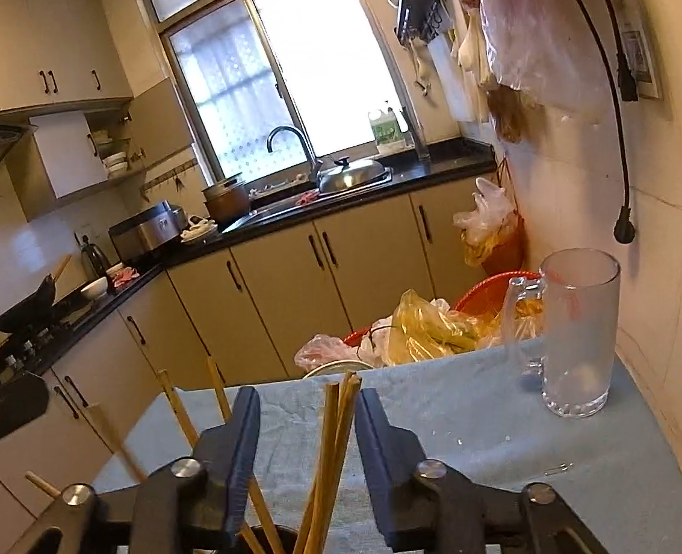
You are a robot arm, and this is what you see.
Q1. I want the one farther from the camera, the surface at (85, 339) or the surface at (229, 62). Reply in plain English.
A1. It's the surface at (229, 62).

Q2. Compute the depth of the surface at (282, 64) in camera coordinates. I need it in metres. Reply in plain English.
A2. 1.69m from the camera.

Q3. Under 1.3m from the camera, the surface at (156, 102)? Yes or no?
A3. no

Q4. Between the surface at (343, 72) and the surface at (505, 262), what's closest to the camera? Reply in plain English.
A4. The surface at (505, 262), it seems.

